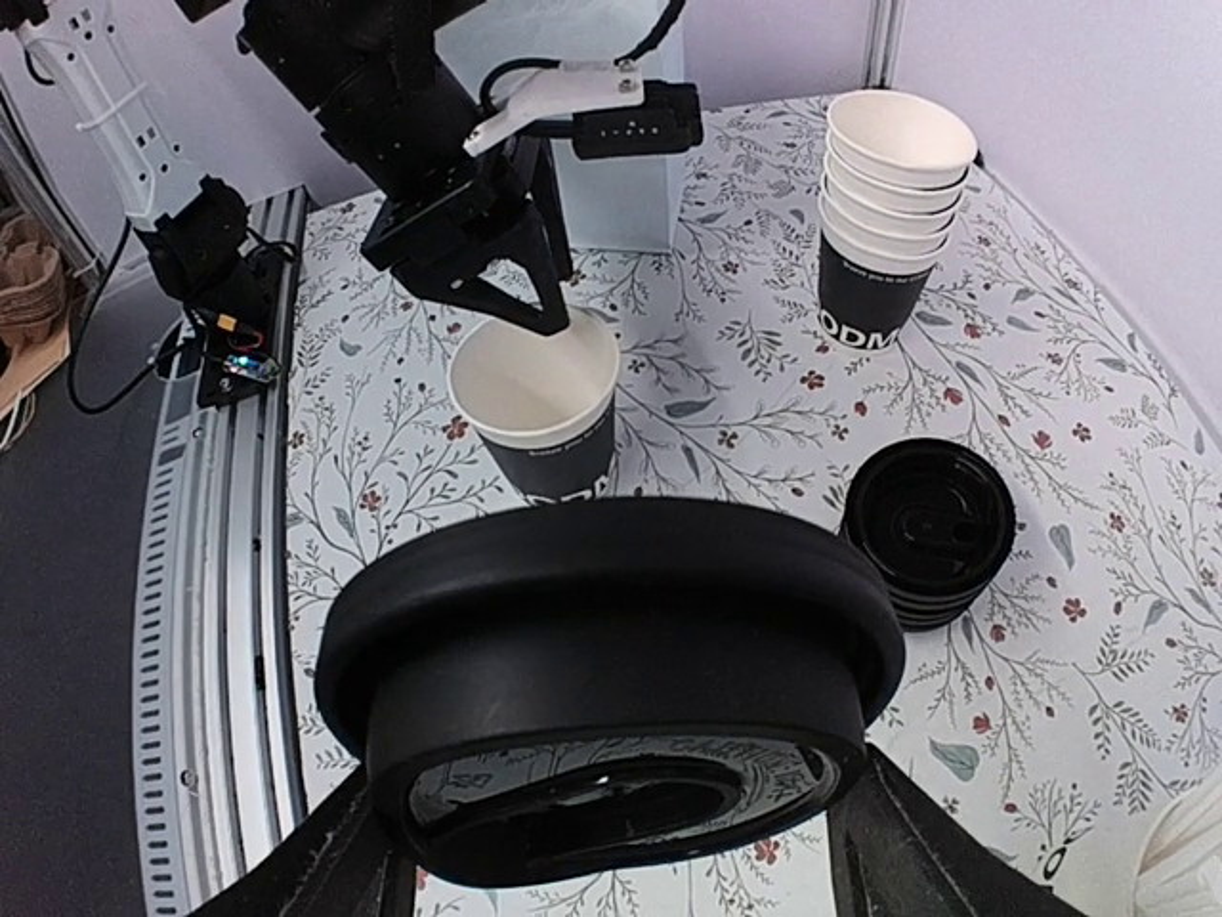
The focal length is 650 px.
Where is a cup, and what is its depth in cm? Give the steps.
Pixel: (537, 396)
Edges: (466, 418), (614, 400)
Apparent span = √((614 − 466)² + (418 − 400)²) = 149 px
Real span ≈ 7.2 cm
Depth = focal length × real span / apparent span = 650 × 7.2 / 149 = 31.4 cm
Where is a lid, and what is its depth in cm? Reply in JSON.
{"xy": [930, 507], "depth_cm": 31.1}
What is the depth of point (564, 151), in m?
0.446
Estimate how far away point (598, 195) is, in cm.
47.7
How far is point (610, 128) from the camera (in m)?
0.238
